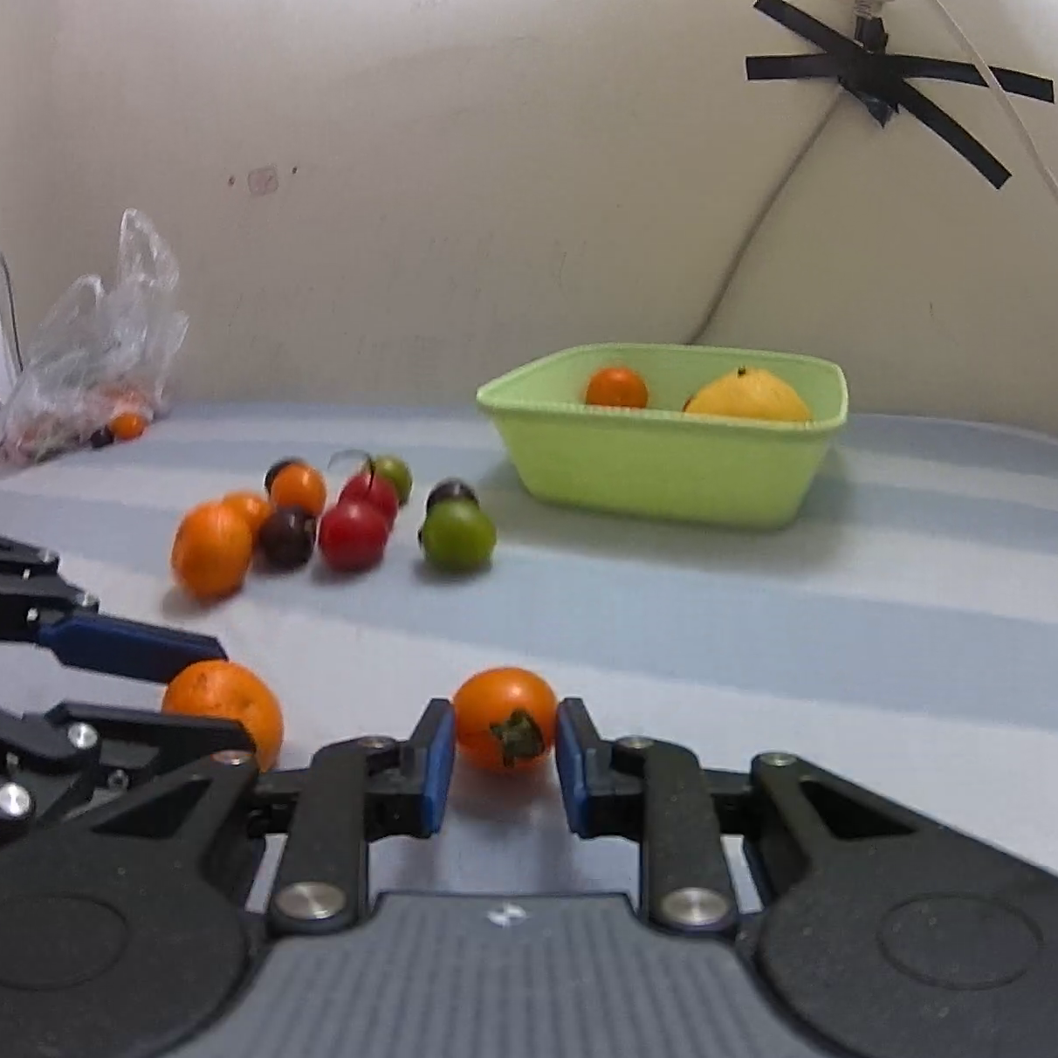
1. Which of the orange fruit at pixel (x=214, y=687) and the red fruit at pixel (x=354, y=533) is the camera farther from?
red fruit
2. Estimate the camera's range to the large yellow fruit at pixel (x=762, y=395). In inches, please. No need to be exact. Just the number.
10
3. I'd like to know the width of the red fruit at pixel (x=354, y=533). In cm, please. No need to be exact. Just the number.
3
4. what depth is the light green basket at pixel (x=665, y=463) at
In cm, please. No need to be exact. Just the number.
26
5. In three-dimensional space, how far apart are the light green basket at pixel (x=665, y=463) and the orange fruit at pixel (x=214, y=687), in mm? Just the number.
189
